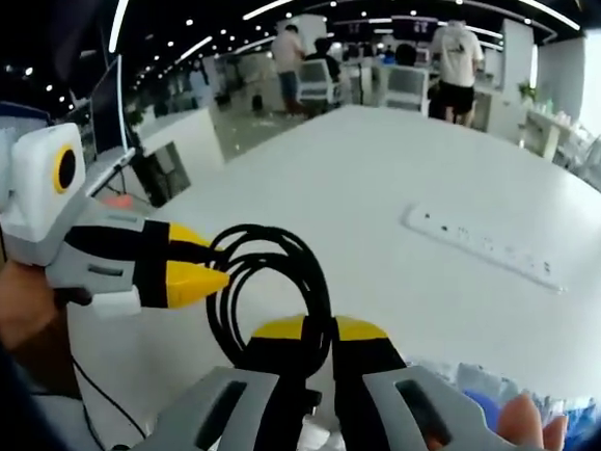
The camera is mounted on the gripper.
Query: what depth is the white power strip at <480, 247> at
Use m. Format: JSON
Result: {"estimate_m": 0.228}
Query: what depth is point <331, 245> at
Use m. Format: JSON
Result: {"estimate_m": 0.285}
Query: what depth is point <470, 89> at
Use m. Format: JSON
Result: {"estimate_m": 1.412}
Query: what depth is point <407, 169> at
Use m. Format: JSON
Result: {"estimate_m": 0.392}
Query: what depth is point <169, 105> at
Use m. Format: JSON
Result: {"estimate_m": 3.238}
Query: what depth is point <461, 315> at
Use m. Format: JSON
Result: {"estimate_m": 0.176}
